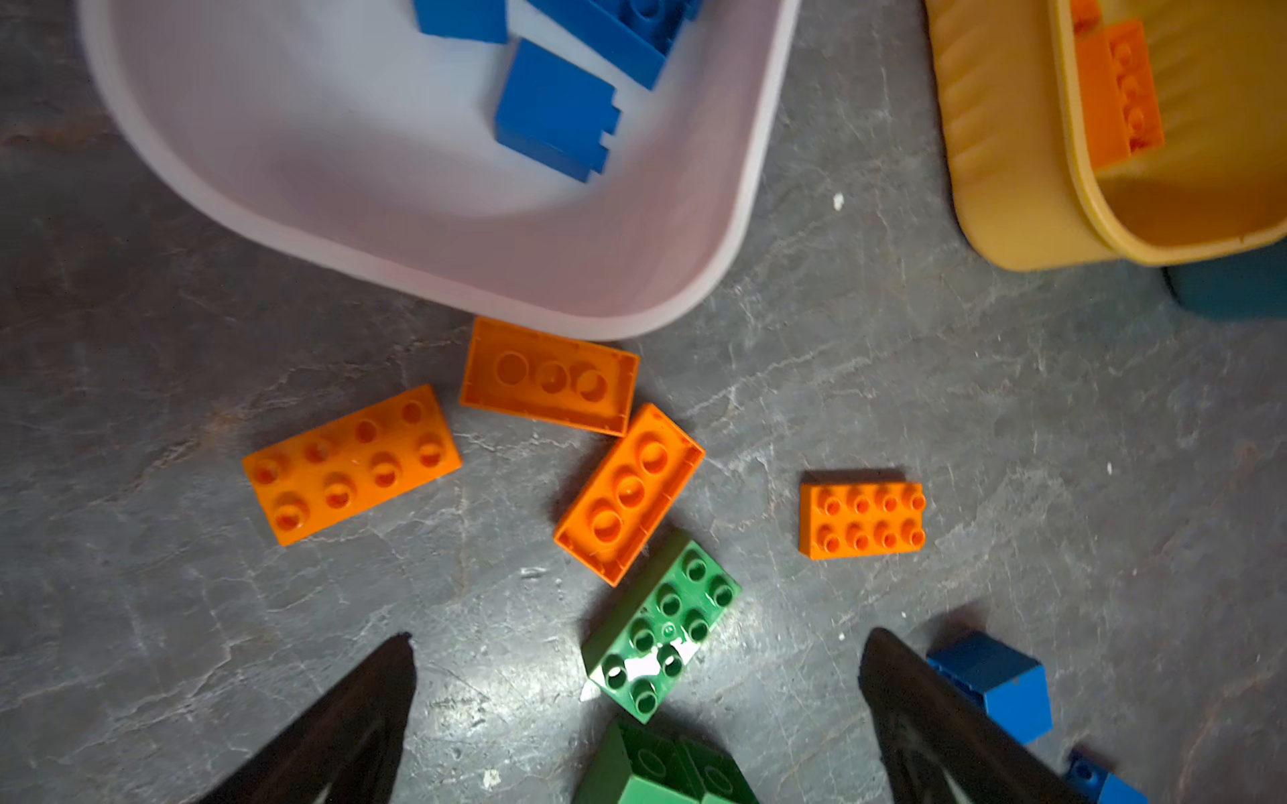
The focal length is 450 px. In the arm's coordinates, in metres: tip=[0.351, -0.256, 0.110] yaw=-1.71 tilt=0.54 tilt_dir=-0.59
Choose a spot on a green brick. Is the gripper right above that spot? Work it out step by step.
Green brick: at (662, 627)
Where the gripper would land: (576, 538)
Error right in the image ~ 0.033 m
Error up in the image ~ -0.034 m
Image right, in the arm's axes = (cos(yaw), sin(yaw)) = (cos(-1.71), sin(-1.71)) = (-0.139, -0.990)
Image up, in the arm's axes = (-sin(yaw), cos(yaw)) = (0.990, -0.139)
Move = error right * image right + error up * image up = 0.033 * (-0.139, -0.990) + (-0.034) * (0.990, -0.139) = (-0.038, -0.028) m
Target = tip + move = (0.351, -0.256) + (-0.038, -0.028) = (0.313, -0.284) m
Distance to move = sqrt((-0.038)**2 + (-0.028)**2) = 0.047 m
Lined up (within 0.02 m)? 0.047 >= 0.02, so no
